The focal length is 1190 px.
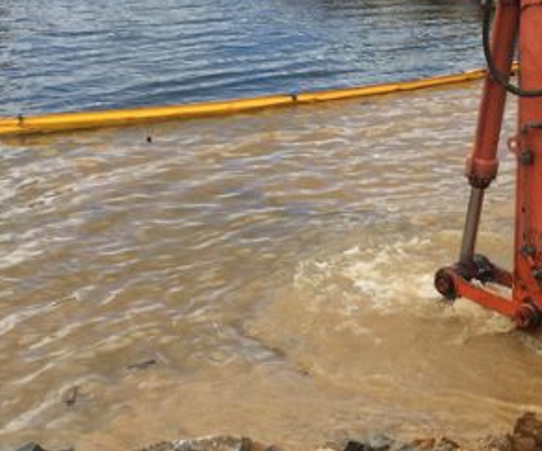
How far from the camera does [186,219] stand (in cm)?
762

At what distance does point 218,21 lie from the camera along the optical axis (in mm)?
14495

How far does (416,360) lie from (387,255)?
1.29 m

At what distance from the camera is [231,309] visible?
6.35 metres

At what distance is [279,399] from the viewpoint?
542cm

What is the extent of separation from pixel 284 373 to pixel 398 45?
828 cm

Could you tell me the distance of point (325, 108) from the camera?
1036 cm

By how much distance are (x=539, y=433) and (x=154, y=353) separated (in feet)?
7.32

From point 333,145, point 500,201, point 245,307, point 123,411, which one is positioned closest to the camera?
point 123,411

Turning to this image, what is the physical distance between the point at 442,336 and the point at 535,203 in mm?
982

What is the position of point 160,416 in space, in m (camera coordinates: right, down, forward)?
(-0.49, 0.84, 5.28)

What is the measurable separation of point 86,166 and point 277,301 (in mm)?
2745

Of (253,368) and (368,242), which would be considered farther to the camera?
(368,242)

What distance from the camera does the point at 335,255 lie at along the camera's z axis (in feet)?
23.0

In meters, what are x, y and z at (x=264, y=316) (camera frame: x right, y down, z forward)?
(-0.04, 0.47, 6.25)

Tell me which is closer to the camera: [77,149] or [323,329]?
[323,329]

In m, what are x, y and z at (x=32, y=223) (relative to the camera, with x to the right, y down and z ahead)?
(-1.52, -0.01, 7.51)

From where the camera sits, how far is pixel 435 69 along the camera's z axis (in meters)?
12.2

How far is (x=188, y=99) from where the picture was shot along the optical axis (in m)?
10.8

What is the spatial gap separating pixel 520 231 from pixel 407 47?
27.0 feet

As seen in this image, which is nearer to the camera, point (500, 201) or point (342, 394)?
point (342, 394)

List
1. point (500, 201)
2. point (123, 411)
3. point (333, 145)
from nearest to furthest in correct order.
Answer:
point (123, 411), point (500, 201), point (333, 145)

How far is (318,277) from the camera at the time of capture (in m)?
6.69
